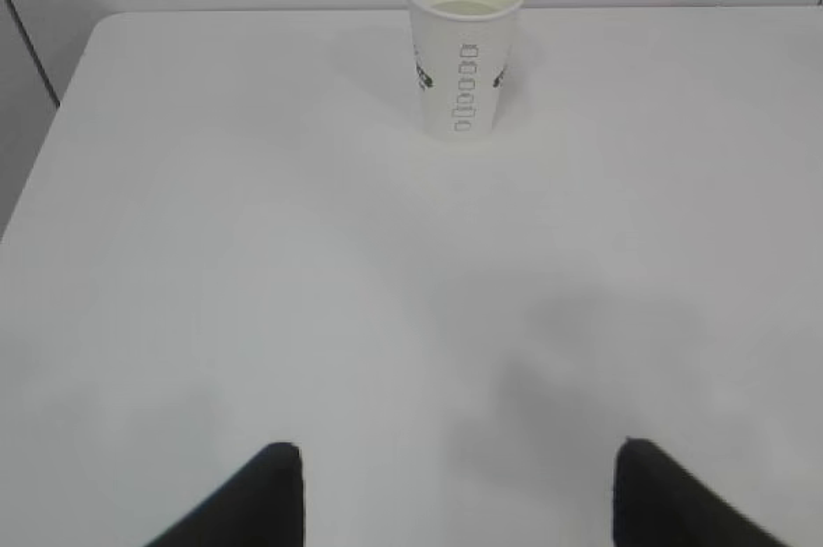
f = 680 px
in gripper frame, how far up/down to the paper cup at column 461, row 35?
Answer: Up by 85mm.
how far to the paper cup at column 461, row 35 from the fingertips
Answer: About 325mm.
